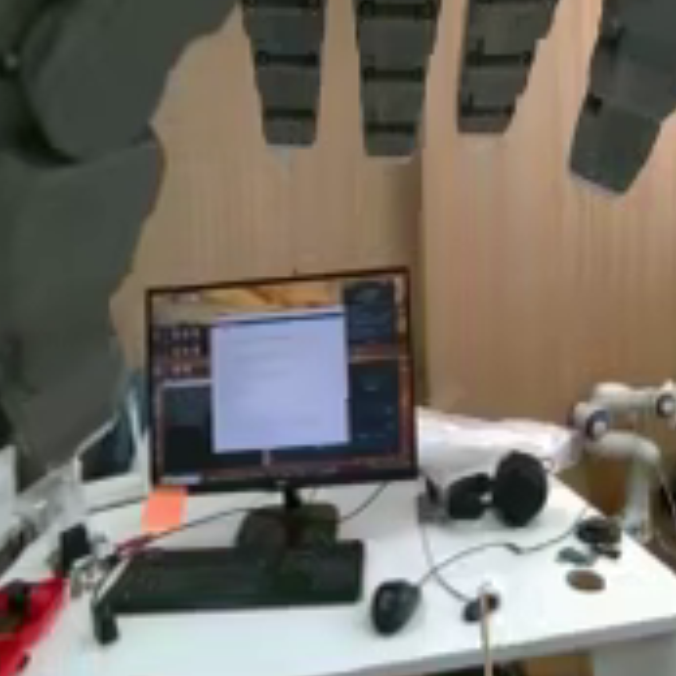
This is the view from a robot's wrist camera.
What is the true 3D distance from the monitor near (283, 380) to point (463, 298)? A rough figure will do. Tell me briefly. Answer: My estimate is 1563 mm.
Quick one: depth of the keyboard near (236, 576)? A rough figure will do. Tell me briefly. Answer: The keyboard near (236, 576) sits about 928 mm away.
Which is further off, the monitor near (283, 380) or point (193, 115)? Tell me briefly. Answer: Point (193, 115), I'd say.
Could you estimate how far point (146, 353) is from the camera? A rough figure will do. Tell me briefly. Answer: Its depth is about 1103 mm.
Depth of point (439, 154) from the viewer? A rough figure will do. Tell me briefly. Answer: The camera is 2419 mm from point (439, 154).
What distance separates point (470, 423) from the camera? A rough figure will do. Tell me briefly. Answer: 1178 mm, roughly.
